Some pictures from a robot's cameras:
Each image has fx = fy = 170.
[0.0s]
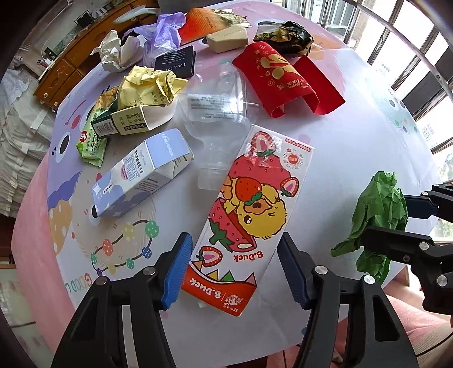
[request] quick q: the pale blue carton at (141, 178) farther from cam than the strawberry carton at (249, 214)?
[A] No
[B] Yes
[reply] [B] Yes
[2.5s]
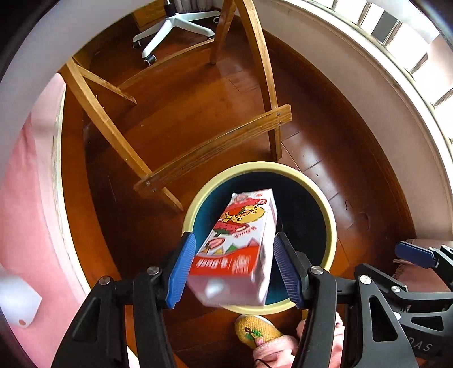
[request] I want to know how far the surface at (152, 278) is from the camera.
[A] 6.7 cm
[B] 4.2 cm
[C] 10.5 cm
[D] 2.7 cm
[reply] [A] 6.7 cm
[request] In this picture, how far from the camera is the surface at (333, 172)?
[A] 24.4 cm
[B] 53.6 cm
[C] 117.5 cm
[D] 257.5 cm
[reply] [B] 53.6 cm
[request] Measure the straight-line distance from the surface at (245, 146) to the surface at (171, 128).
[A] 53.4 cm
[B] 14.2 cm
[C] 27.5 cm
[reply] [C] 27.5 cm
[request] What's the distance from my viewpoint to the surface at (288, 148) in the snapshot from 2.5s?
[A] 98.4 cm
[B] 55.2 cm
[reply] [B] 55.2 cm
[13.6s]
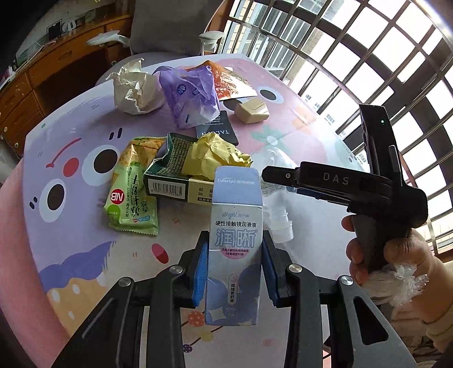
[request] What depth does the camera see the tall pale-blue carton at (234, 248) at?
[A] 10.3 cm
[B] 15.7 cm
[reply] [A] 10.3 cm
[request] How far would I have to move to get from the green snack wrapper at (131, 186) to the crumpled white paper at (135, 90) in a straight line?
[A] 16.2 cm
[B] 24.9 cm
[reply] [A] 16.2 cm
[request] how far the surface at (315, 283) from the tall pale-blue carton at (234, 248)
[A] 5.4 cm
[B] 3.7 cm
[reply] [A] 5.4 cm
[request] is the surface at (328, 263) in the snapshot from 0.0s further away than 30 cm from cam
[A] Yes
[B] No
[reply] [B] No
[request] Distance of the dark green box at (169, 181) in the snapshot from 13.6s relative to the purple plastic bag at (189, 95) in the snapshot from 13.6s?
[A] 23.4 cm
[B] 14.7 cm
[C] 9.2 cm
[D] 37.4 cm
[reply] [B] 14.7 cm
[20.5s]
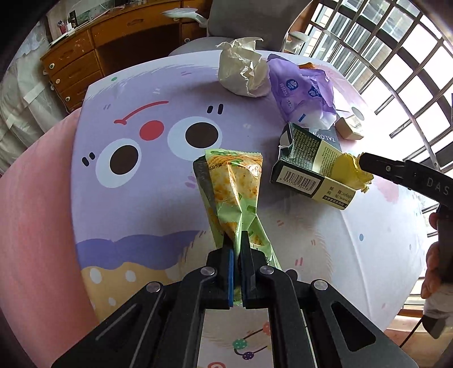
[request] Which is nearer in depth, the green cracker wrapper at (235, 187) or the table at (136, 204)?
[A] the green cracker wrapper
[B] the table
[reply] [A] the green cracker wrapper
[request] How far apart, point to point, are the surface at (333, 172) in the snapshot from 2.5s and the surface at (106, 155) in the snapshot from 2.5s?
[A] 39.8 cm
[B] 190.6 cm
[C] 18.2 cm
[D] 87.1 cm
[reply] [D] 87.1 cm
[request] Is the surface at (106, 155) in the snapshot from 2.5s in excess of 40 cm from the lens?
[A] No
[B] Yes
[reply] [B] Yes
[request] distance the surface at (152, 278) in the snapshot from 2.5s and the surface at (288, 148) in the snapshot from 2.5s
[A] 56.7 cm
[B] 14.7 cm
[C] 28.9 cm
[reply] [A] 56.7 cm
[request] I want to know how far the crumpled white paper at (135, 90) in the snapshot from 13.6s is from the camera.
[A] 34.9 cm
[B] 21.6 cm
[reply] [B] 21.6 cm
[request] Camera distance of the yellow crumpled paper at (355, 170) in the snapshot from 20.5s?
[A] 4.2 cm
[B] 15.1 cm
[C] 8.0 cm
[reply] [B] 15.1 cm
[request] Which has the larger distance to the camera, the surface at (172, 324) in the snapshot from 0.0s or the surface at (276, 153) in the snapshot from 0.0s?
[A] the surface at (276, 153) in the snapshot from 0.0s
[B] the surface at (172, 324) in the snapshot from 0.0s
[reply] [B] the surface at (172, 324) in the snapshot from 0.0s
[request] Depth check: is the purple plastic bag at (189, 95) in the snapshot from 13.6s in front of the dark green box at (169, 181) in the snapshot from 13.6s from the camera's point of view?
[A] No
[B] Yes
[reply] [A] No
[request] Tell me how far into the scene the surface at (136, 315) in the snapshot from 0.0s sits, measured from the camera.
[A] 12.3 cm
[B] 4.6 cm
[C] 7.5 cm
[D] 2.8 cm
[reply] [B] 4.6 cm
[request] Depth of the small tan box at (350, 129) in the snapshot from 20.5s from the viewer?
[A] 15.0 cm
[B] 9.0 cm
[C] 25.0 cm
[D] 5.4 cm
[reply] [C] 25.0 cm
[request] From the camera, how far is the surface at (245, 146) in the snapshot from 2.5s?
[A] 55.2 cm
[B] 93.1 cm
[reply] [A] 55.2 cm
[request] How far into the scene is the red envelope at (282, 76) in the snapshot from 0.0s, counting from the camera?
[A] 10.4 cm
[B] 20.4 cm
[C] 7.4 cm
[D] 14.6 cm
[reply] [D] 14.6 cm
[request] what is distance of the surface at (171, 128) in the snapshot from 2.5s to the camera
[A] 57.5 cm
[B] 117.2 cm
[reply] [A] 57.5 cm
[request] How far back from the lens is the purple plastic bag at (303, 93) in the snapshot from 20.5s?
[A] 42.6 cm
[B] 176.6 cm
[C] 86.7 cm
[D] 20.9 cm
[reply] [D] 20.9 cm
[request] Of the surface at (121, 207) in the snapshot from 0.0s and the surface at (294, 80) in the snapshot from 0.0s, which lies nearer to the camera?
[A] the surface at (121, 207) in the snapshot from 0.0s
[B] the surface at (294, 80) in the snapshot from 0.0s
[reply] [B] the surface at (294, 80) in the snapshot from 0.0s
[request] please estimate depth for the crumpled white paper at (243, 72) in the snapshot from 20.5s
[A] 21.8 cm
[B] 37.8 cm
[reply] [A] 21.8 cm
